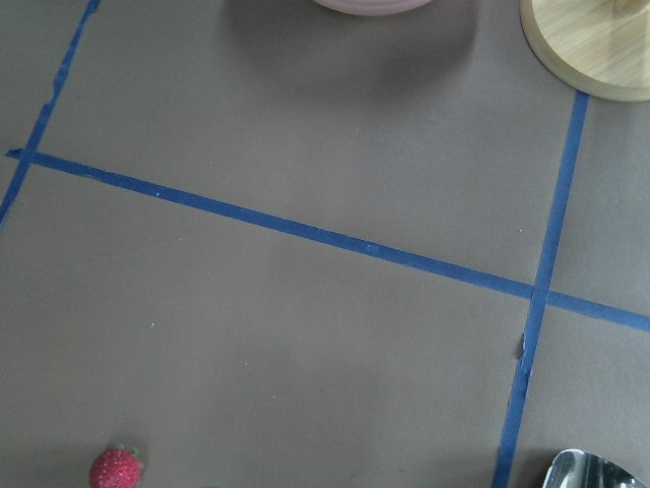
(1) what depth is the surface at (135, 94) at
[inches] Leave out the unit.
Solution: 14.6
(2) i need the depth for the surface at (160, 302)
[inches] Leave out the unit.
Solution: 13.3
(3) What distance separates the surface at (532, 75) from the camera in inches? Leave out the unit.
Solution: 14.0
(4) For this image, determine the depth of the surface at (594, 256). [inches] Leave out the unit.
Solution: 12.9
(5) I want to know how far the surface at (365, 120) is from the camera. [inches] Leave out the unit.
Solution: 14.0
